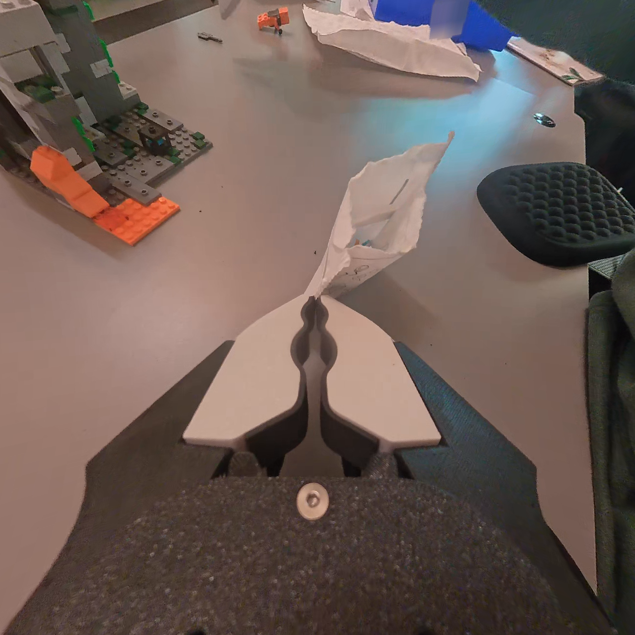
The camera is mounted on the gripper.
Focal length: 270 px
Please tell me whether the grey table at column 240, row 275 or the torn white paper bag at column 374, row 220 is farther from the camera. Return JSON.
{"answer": "grey table"}
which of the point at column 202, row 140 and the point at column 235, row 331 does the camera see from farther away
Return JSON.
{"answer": "point at column 202, row 140"}
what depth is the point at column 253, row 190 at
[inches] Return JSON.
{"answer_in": 9.3}
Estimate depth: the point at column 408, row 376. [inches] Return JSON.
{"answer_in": 3.2}
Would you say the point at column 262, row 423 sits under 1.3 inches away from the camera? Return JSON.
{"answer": false}
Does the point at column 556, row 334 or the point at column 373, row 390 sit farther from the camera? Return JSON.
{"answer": "point at column 556, row 334"}
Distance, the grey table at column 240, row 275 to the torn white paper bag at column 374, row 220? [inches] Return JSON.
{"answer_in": 4.2}
